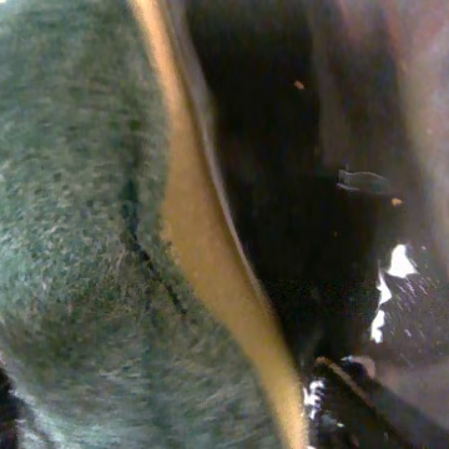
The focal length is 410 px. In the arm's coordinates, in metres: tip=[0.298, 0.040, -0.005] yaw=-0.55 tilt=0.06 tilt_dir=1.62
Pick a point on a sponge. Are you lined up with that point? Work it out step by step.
Sponge: pixel (33, 212)
Where the gripper would land: (176, 365)
Offset right in the image ~ -0.028 m
Offset up in the image ~ 0.039 m
Image right, in the arm's axes = (cos(yaw), sin(yaw)) = (cos(-0.55), sin(-0.55)) = (0.853, -0.523)
Image up, in the arm's axes = (-sin(yaw), cos(yaw)) = (0.523, 0.853)
Move = offset right * image right + offset up * image up = -0.028 * (0.853, -0.523) + 0.039 * (0.523, 0.853) = (-0.003, 0.048) m
New position = tip + move = (0.298, 0.040) + (-0.003, 0.048) = (0.295, 0.088) m
Distance to move = sqrt((-0.003)**2 + 0.048**2) = 0.048 m
Lined up (within 0.02 m)? 0.048 >= 0.02, so no
